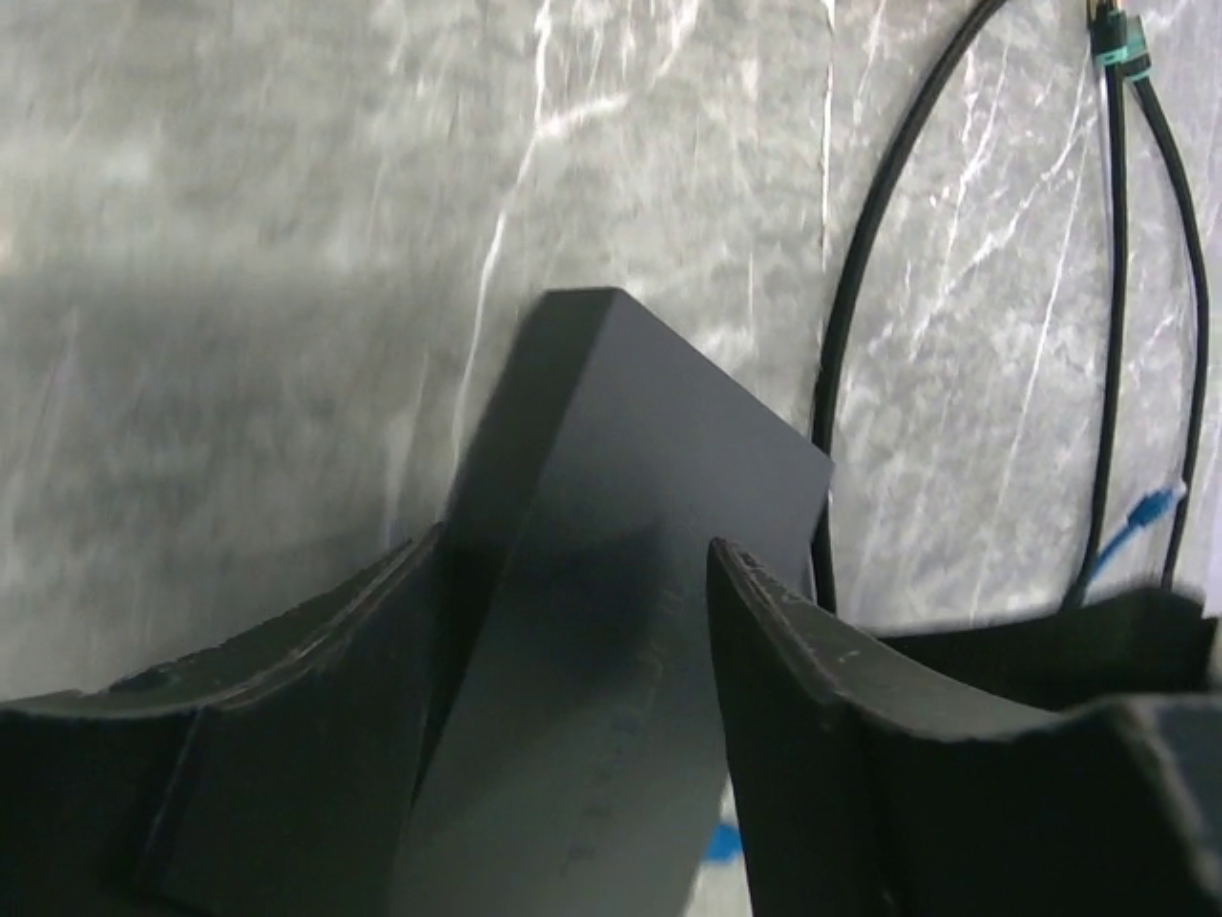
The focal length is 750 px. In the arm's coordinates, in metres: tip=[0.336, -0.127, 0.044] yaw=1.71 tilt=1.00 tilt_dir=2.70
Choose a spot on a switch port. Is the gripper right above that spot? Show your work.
Switch port: at (659, 461)
Spot straight below the gripper: (562, 547)
Error right in the image ≈ 0.028 m
Error up in the image ≈ 0.016 m
Image right, in the arm's axes = (cos(yaw), sin(yaw)) = (cos(1.71), sin(1.71)) = (-0.139, 0.990)
Image up, in the arm's axes = (-sin(yaw), cos(yaw)) = (-0.990, -0.139)
Move = error right × image right + error up × image up = 0.028 × (-0.139, 0.990) + 0.016 × (-0.990, -0.139) = (-0.020, 0.025) m
New position = tip + move = (0.336, -0.127) + (-0.020, 0.025) = (0.316, -0.102) m
Distance to move = √((-0.020)² + 0.025²) = 0.032 m
Lined up (within 0.02 m)? 0.032 ≥ 0.02, so no
